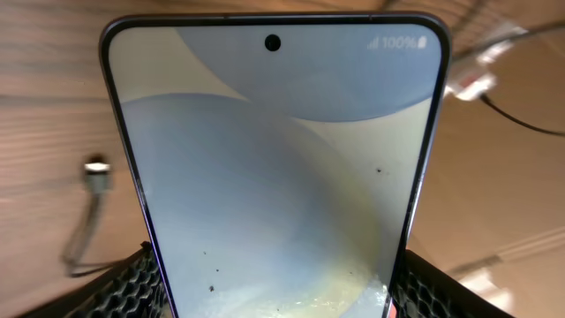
### how far do my fingers have to go to hit the phone at <277, 106>, each way
A) 0.0 inches to the left / 2.1 inches up / 0.3 inches back
B) 0.0 inches to the left / 2.1 inches down / 0.3 inches back
A) 0.0 inches to the left / 2.1 inches up / 0.3 inches back

